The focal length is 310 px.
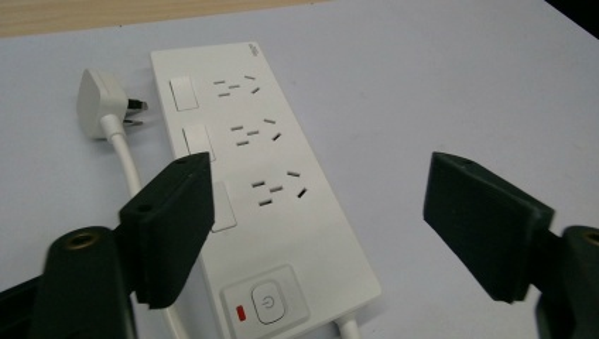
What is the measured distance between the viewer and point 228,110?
20.9 cm

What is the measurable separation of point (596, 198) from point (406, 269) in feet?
0.676

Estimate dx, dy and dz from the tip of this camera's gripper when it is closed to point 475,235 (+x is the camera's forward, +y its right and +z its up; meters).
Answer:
(-0.029, 0.038, -0.016)

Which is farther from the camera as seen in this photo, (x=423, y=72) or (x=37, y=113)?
(x=423, y=72)

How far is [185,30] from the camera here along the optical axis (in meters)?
0.282

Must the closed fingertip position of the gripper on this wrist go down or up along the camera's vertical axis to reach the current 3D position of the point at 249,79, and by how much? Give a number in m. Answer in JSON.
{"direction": "up", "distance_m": 0.069}

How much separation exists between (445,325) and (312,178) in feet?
0.392

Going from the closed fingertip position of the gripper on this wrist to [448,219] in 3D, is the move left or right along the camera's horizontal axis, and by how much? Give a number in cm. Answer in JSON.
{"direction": "right", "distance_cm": 3.5}

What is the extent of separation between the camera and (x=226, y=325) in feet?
0.464

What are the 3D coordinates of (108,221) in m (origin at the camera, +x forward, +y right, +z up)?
(0.180, -0.113, -0.030)

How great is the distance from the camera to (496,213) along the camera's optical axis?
77 millimetres

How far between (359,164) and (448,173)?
0.144 metres

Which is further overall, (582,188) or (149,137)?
(582,188)

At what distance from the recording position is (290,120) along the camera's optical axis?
21.4 cm

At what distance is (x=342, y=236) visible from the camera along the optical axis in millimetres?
175

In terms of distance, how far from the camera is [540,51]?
38.9 centimetres

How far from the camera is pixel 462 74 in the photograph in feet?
1.067

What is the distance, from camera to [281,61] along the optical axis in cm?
28.1

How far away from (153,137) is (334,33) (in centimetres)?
21.1

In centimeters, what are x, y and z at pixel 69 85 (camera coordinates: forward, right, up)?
(22.6, -17.1, 6.3)

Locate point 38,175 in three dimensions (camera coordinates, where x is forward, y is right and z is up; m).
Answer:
(0.186, -0.160, -0.004)

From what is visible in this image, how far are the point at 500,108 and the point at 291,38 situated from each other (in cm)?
22.1

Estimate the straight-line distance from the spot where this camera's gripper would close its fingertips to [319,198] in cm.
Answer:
7.6

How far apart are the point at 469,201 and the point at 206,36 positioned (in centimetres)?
27.4

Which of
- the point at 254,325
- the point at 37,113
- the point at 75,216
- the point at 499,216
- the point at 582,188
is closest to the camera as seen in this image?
the point at 499,216

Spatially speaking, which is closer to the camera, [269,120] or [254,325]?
[254,325]

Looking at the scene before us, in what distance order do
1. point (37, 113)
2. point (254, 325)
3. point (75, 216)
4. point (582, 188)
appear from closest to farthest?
point (254, 325)
point (75, 216)
point (37, 113)
point (582, 188)
